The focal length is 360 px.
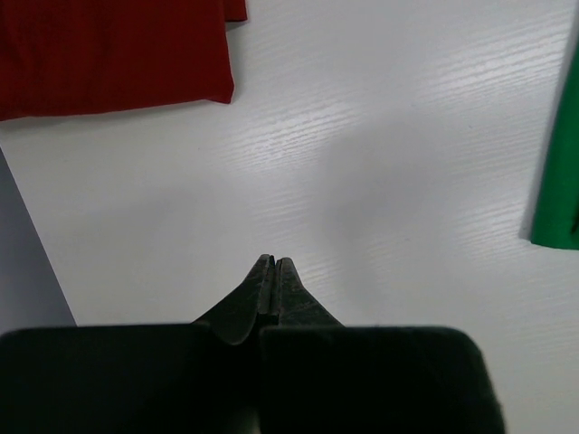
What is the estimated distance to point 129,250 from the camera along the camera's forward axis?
0.924 ft

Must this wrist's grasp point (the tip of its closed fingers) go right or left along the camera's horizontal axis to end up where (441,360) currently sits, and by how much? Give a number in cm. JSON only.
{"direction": "right", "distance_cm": 1.9}

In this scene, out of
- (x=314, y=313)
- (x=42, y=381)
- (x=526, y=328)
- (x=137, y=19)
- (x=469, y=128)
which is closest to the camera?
(x=42, y=381)

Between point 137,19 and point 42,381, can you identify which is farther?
point 137,19

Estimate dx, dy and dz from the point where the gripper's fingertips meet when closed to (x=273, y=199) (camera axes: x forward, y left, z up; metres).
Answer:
(0.108, 0.007, 0.033)

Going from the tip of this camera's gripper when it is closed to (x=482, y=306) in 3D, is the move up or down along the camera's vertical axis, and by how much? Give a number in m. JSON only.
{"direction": "down", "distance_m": 0.045}

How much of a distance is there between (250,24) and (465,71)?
14.3 cm

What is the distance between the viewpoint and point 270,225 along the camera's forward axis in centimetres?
26.2

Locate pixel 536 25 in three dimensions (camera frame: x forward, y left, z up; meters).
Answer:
(0.214, -0.149, 0.120)

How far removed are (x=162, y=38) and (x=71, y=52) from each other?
0.052 metres

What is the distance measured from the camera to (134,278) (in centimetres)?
28.7

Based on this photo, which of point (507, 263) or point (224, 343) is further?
point (507, 263)

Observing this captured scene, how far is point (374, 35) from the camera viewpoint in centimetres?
22.6

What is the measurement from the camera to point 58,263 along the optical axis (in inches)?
11.54

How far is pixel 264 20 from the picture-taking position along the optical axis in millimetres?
232

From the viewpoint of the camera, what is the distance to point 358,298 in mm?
265

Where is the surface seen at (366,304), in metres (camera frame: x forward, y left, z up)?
(0.265, -0.056, -0.062)

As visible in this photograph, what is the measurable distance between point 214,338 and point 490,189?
245mm

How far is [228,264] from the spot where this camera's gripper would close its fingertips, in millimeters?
132

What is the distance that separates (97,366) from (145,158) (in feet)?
0.842

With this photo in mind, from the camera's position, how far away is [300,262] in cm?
26.5

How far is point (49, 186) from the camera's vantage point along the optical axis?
278mm

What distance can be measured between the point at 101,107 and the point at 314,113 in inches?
5.38

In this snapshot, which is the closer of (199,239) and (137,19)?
(137,19)

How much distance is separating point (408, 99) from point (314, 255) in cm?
12.5

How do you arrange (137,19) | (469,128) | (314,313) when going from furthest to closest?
(469,128), (137,19), (314,313)

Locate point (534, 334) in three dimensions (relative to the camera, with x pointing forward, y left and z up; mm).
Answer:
(253, -175, -81)
